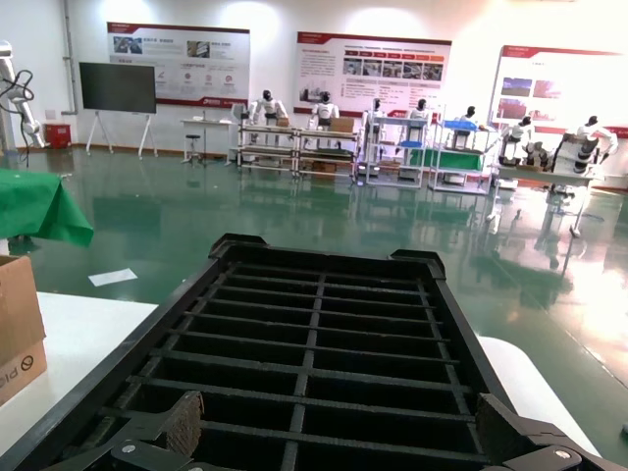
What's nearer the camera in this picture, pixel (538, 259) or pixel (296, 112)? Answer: Going with pixel (538, 259).
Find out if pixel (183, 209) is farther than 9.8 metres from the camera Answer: nope
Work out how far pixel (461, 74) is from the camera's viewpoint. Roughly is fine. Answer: Approximately 5.7 metres.
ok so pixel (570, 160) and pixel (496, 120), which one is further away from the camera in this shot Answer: Pixel (496, 120) is deeper.
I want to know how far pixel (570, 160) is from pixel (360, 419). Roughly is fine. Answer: It comes to 4.8 metres.
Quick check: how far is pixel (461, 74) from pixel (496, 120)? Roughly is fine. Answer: Around 0.9 metres.
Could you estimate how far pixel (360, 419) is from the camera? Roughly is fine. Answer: Somewhere near 0.3 metres.
